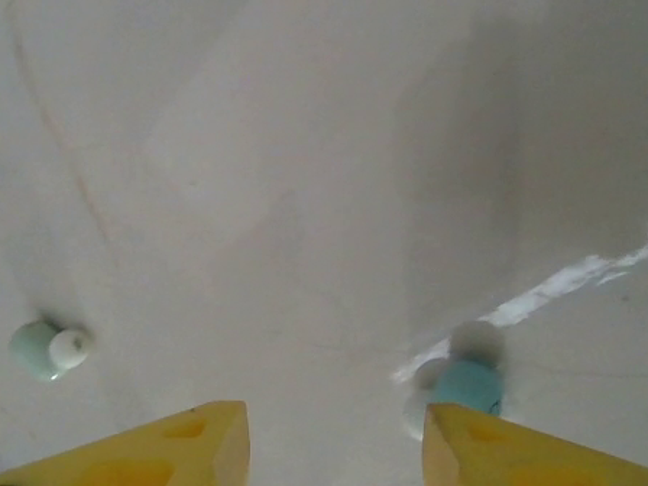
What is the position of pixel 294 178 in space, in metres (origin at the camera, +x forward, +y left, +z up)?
(0.128, 0.007, 0.015)

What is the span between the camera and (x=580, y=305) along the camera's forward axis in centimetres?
11.6

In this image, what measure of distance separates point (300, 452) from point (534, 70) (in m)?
0.130

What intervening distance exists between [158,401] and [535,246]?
0.136m

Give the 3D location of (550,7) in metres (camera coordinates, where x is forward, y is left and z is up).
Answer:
(0.092, -0.038, 0.039)

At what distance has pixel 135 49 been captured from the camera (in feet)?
0.420

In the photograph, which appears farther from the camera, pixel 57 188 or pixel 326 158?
pixel 57 188

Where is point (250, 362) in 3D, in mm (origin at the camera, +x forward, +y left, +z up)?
(164, 21, -34)

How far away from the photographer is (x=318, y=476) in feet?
0.582

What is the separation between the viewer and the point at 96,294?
17.7cm

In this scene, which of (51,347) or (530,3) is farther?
(51,347)

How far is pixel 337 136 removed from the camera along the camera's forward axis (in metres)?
0.119

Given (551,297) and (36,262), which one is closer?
(551,297)

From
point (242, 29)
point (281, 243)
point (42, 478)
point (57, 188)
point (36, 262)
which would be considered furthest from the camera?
point (36, 262)

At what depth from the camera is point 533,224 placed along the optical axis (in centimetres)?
11.2

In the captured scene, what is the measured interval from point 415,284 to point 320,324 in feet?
0.098

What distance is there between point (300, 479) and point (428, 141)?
0.399 feet

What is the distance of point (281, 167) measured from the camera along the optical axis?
0.128 meters

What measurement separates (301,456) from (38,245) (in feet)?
0.344

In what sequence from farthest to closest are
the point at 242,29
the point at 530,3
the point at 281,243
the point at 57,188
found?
the point at 57,188 > the point at 281,243 > the point at 242,29 > the point at 530,3

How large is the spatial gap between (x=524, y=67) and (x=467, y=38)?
0.011 m

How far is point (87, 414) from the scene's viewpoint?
0.705 ft

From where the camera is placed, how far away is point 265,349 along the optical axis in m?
0.159
